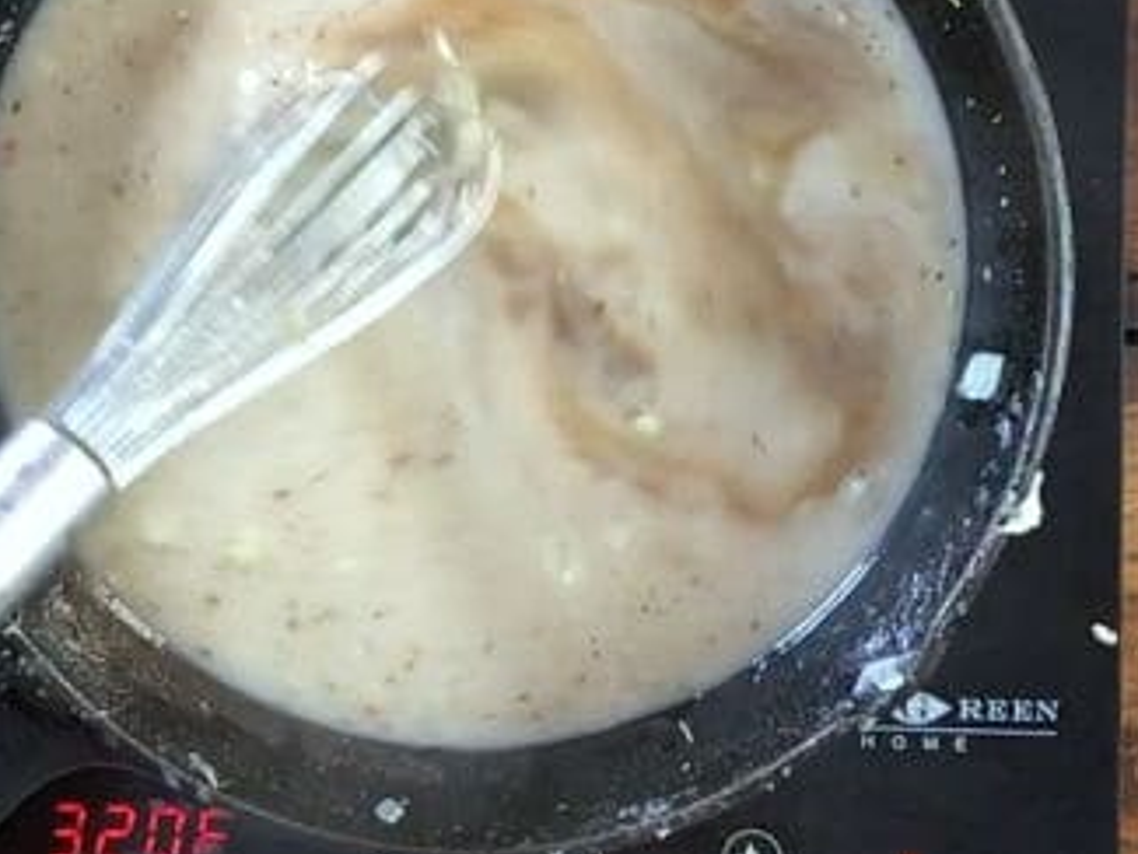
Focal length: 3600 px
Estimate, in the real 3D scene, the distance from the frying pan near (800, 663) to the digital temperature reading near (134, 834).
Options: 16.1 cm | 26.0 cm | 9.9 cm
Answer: 16.1 cm
